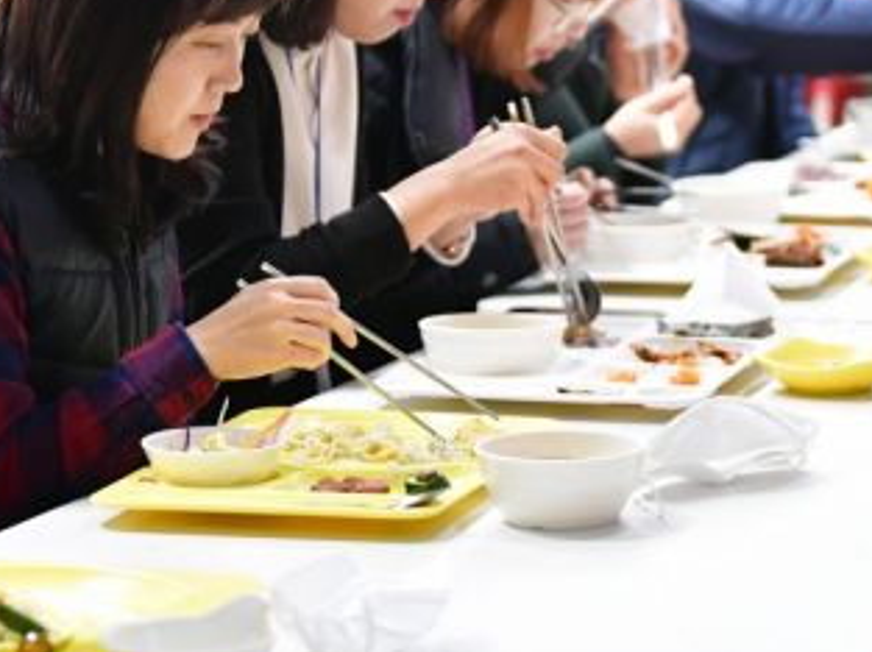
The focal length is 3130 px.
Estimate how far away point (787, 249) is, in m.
3.252
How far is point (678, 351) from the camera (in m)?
2.740
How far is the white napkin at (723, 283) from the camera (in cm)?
289.5
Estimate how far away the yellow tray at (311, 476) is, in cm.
221.9
